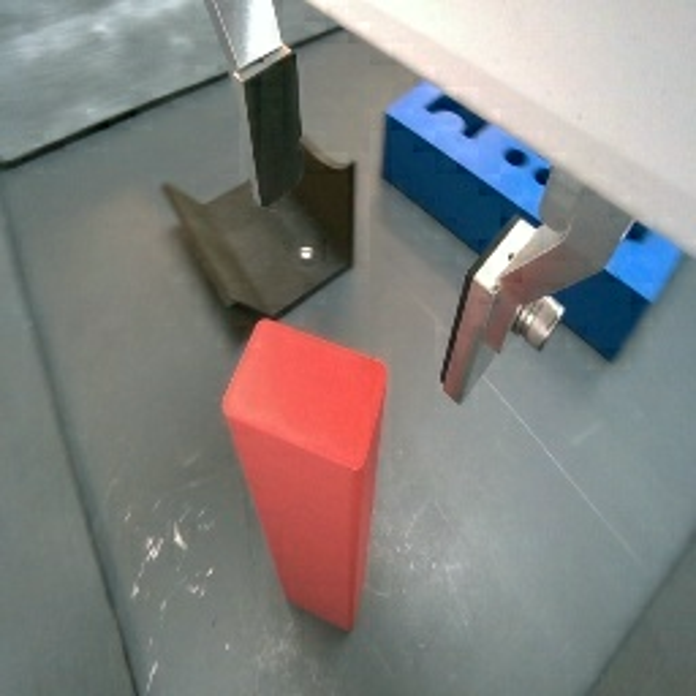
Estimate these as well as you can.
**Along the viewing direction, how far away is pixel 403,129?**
Pixel 403,129 sits 357 mm from the camera.

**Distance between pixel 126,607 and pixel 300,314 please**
As the crow flies, pixel 126,607 to pixel 300,314 is 180 mm.

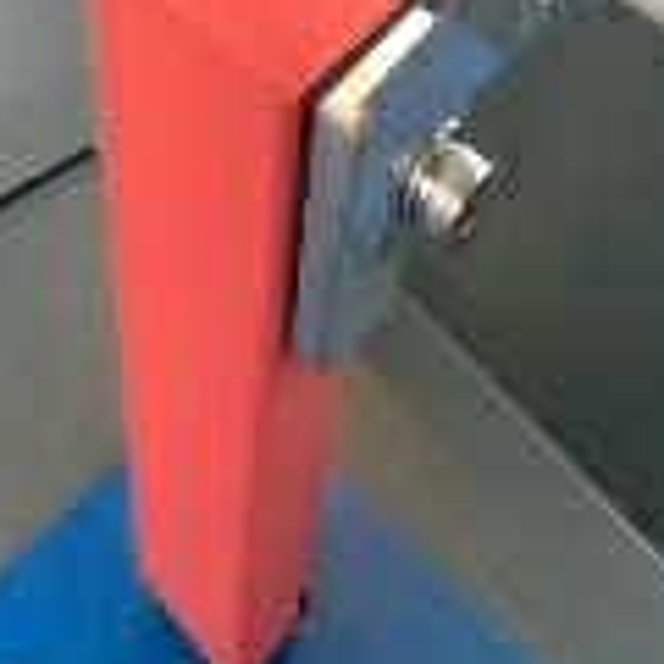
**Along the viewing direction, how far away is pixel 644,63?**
Pixel 644,63 sits 292 mm from the camera.

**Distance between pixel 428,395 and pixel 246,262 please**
As the crow flies, pixel 428,395 to pixel 246,262 is 234 mm.

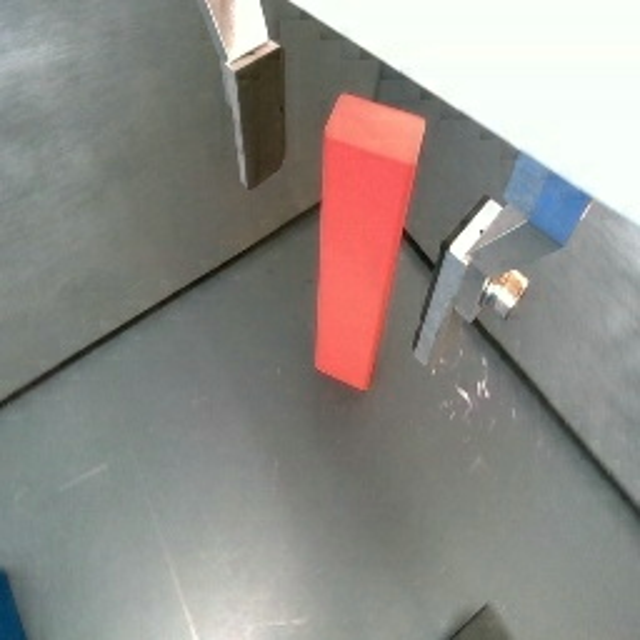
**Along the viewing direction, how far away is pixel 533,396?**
Pixel 533,396 sits 282 mm from the camera.

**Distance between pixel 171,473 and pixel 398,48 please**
As the crow flies, pixel 171,473 to pixel 398,48 is 236 mm.

